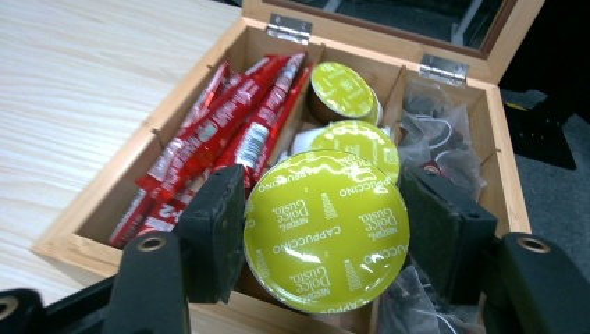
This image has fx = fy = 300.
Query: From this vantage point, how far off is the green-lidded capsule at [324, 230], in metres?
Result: From the lens, the green-lidded capsule at [324, 230] is about 0.080 metres away.
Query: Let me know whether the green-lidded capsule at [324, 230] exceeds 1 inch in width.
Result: yep
